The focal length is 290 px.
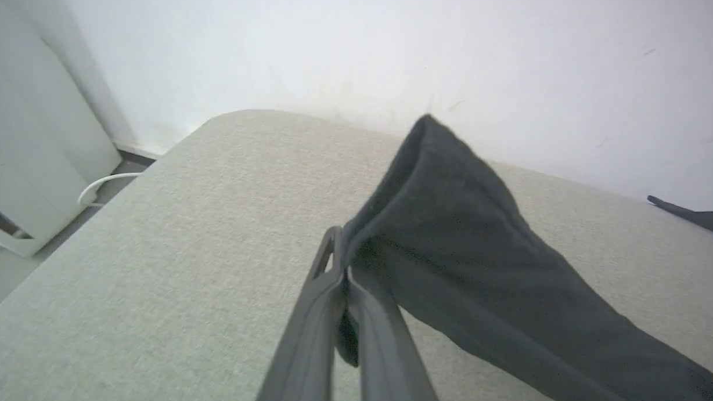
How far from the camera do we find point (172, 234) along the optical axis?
0.235 meters

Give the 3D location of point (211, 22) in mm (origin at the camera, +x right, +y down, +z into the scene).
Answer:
(-248, -303, 470)

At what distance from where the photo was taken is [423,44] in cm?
40.2

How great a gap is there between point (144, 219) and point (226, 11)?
0.383m

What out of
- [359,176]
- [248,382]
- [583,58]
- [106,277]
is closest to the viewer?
[248,382]

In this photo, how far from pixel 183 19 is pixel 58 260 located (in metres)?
0.450

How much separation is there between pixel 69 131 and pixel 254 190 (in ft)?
2.298

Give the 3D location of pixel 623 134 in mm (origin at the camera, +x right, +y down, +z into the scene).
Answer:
(392, -97, 403)

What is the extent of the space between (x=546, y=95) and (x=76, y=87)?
3.234 feet

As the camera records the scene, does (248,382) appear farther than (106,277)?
No

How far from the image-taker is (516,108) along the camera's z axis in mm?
426

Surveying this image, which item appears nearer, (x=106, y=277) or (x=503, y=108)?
(x=106, y=277)

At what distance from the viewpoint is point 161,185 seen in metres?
0.280

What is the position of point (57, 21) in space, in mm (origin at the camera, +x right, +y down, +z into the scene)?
(-641, -383, 556)

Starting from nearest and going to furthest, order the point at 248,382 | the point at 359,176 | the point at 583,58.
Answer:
the point at 248,382, the point at 359,176, the point at 583,58

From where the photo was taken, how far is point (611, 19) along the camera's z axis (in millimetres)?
316

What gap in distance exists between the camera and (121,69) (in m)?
0.610

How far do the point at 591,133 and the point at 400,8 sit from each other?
1.103 ft

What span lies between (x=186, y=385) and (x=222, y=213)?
5.16 inches

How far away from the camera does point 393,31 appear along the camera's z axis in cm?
40.1

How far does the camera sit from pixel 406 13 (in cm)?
37.9

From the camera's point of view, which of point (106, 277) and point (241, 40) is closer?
point (106, 277)

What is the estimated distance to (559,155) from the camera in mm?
457
